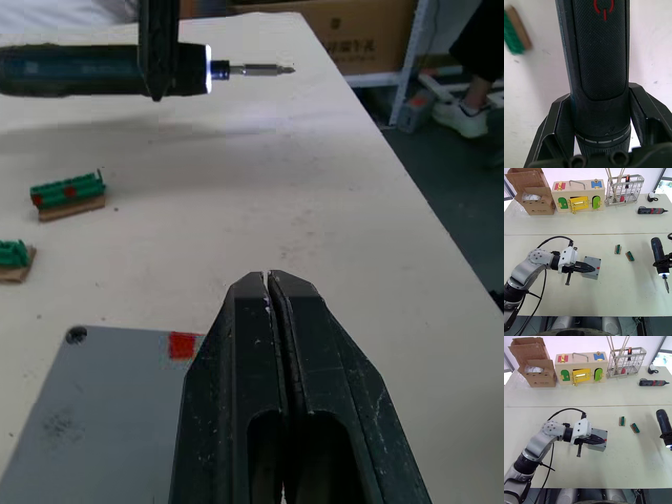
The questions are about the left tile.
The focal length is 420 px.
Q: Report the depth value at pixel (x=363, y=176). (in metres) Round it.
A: Around 0.31 metres.
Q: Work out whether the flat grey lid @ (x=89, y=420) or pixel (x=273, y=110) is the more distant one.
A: The farther one is pixel (x=273, y=110).
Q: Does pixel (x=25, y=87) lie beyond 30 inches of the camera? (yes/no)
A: No
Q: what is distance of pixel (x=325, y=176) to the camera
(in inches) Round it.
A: Roughly 12 inches.
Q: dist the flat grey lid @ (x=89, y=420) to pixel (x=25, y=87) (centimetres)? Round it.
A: My estimate is 29 centimetres.
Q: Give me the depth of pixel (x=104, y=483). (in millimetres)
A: Roughly 111 millimetres.
